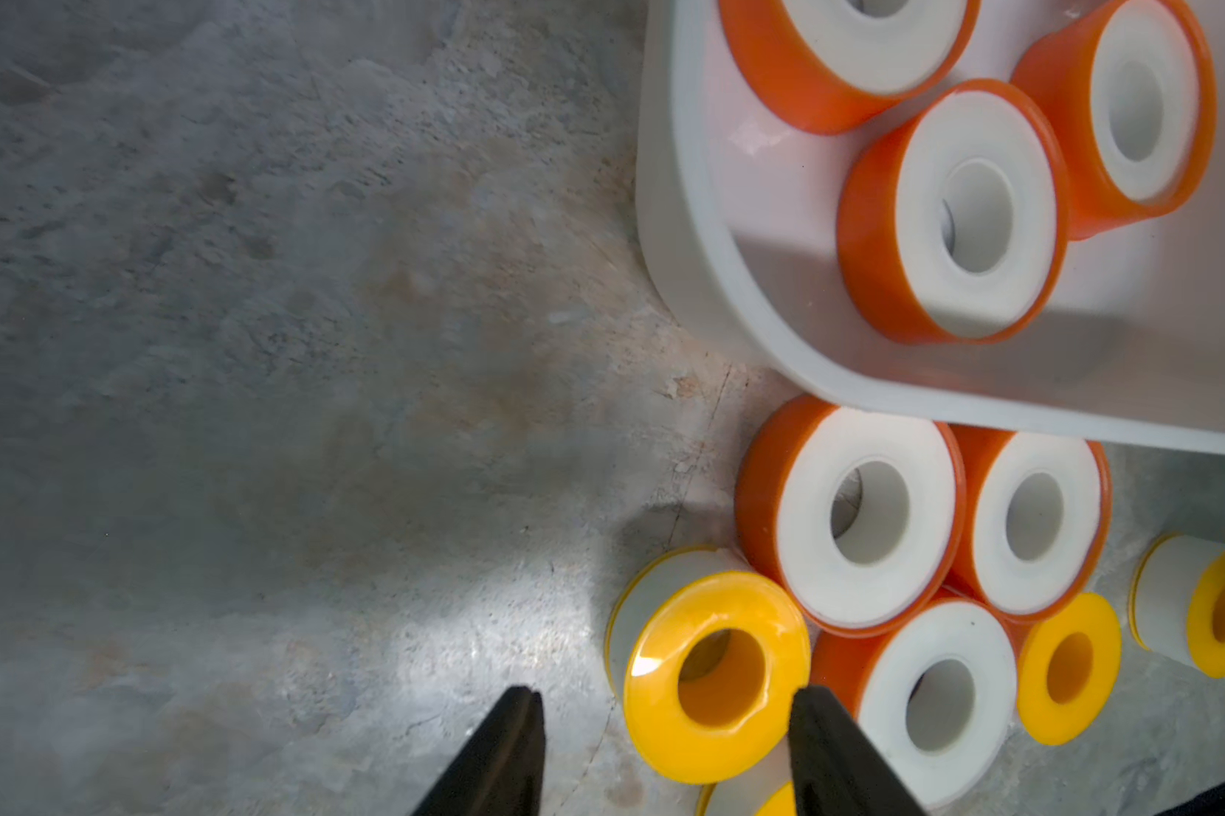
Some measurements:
**Can you estimate how wide the orange roll located at (953, 211) actually is?**
Approximately 7.6 centimetres

**How far apart, point to point, are the orange-sided roll located at (1121, 82) and the orange roll located at (953, 211)?**
Approximately 7.6 centimetres

